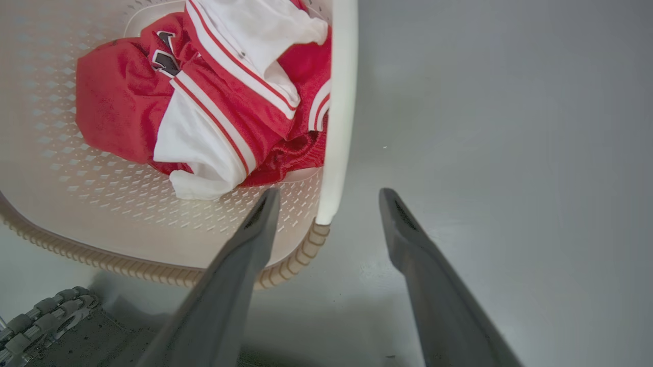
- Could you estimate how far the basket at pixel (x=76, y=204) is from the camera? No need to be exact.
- Measured from the camera, the basket at pixel (x=76, y=204) is 9 inches away.
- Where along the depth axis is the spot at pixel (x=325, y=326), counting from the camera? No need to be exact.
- The estimated depth of the spot at pixel (x=325, y=326) from the camera is 14 inches.
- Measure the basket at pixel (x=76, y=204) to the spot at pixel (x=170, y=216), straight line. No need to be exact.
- The distance of the basket at pixel (x=76, y=204) from the spot at pixel (x=170, y=216) is about 4 inches.
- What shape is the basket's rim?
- Curved, with rounded corners
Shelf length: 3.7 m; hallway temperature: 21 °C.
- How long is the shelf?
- The shelf is 3.7 m long.
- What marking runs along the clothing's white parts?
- Red stripes
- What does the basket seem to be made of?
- The basket seems to be made of plastic.
